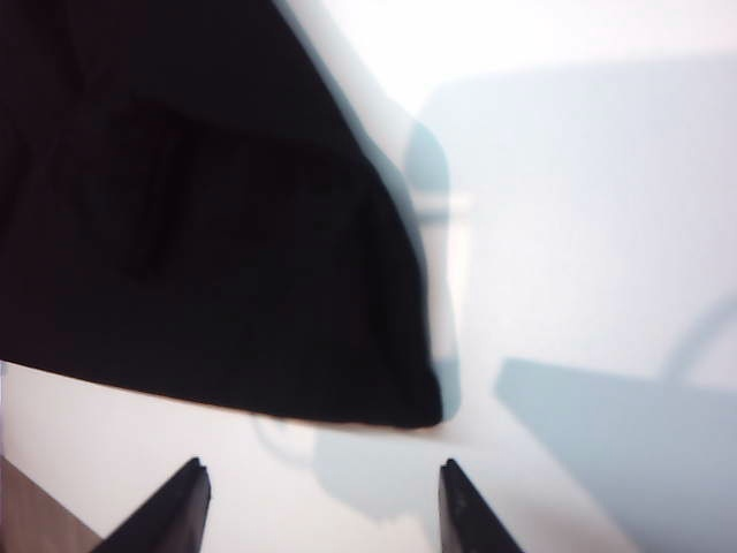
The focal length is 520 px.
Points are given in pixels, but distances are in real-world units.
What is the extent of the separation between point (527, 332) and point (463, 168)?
47mm

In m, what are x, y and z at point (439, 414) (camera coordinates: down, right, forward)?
(0.041, 0.019, 0.153)

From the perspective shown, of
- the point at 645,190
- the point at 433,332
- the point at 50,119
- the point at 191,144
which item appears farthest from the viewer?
the point at 50,119

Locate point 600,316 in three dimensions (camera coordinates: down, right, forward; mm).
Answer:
(10, 52, 122)

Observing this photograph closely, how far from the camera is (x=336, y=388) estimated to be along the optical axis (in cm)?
17.8

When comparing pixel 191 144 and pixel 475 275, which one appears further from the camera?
pixel 191 144

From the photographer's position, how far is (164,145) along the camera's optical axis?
221 mm

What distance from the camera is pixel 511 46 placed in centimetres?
13.1

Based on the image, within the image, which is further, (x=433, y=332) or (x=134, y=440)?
(x=134, y=440)

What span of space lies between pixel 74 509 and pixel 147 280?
227 millimetres

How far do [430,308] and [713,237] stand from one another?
72mm

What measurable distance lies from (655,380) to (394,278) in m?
0.075

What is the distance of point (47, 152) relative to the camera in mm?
303

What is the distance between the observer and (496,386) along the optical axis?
141mm

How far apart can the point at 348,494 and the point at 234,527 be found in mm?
82

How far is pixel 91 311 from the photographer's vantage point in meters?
0.306

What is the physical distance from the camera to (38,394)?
40.1 cm

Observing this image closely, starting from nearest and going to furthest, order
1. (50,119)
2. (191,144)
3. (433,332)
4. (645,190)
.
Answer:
(645,190), (433,332), (191,144), (50,119)

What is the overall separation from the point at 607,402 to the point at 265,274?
0.413 feet

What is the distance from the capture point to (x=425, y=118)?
0.489ft

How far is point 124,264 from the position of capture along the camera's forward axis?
264 mm

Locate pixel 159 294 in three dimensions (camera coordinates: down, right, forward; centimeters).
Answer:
(0.9, -10.4, 25.3)

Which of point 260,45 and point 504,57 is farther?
point 260,45
